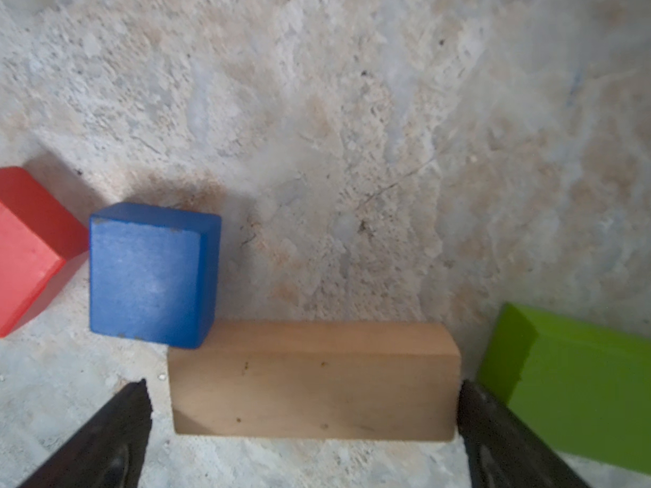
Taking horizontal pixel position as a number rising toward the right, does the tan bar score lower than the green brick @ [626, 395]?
yes
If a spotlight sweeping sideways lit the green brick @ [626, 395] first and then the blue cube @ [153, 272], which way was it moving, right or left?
left
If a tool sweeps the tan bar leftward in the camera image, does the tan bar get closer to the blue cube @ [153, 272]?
yes
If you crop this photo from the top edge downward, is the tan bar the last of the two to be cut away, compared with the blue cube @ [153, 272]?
yes
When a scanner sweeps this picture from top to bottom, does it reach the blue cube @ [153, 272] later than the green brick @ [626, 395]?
no
